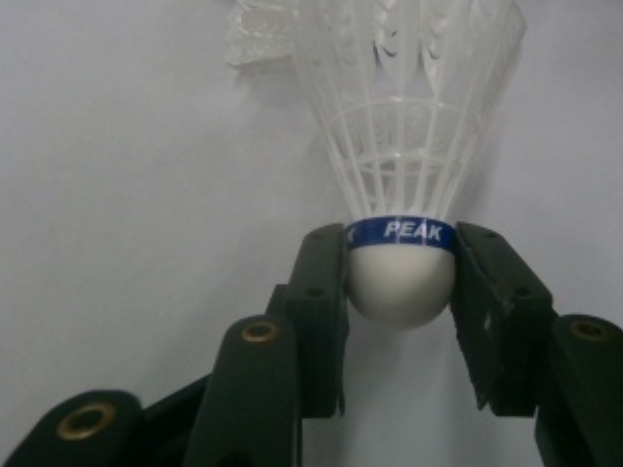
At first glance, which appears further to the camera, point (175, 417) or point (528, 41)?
point (528, 41)

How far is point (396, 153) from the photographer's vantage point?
0.284 feet

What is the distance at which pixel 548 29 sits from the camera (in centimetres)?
19.9

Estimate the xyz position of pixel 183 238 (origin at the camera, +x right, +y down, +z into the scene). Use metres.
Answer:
(-0.037, 0.001, 0.133)

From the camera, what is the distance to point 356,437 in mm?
109

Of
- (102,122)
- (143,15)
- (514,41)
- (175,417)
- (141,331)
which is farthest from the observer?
(143,15)

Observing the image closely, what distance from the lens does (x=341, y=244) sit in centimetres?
9.3

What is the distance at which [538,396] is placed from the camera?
0.234 feet

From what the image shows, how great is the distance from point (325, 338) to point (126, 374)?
0.064m

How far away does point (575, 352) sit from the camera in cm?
6.1

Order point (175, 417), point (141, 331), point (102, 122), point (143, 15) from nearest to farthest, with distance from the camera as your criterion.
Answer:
point (175, 417)
point (141, 331)
point (102, 122)
point (143, 15)

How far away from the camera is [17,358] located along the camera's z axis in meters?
0.114

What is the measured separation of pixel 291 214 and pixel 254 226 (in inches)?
0.47

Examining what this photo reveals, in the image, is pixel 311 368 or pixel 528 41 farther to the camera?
pixel 528 41

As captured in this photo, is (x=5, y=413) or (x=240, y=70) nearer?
(x=5, y=413)

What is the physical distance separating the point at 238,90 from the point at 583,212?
0.435 feet

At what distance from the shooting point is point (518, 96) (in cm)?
17.5

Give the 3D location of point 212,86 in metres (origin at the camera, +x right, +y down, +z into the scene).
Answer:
(-0.036, -0.054, 0.165)

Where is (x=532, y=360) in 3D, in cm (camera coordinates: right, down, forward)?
(3.8, 2.2, 7.1)

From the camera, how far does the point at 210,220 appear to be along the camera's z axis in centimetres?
13.7

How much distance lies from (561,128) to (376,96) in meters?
0.120

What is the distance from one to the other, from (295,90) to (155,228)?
2.90 inches
